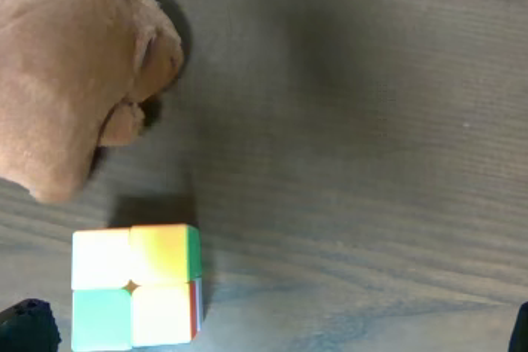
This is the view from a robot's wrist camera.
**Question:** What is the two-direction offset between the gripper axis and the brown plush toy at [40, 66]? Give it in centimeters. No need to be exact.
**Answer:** Go 9 cm to the left and 2 cm up.

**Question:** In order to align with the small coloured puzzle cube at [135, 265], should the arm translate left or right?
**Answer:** Left for the small coloured puzzle cube at [135, 265].

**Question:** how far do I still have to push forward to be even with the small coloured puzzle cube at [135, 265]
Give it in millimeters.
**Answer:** Close to 91 mm.

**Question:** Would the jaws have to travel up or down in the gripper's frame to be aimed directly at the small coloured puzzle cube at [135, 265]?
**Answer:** It's down in the gripper's frame.

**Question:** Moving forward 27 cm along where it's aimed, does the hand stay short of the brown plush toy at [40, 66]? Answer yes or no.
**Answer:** no

